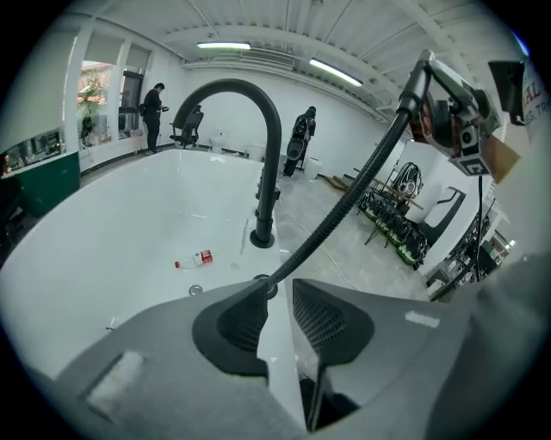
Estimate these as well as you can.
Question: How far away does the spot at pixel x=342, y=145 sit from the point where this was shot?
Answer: 351.1 centimetres

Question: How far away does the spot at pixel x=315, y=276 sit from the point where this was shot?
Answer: 91.9 centimetres

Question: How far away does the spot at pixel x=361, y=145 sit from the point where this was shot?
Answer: 346.8 centimetres

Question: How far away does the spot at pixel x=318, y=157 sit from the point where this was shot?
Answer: 375.1 centimetres

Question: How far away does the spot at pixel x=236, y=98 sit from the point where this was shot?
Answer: 274.8 centimetres

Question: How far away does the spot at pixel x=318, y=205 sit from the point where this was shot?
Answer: 204.4 centimetres

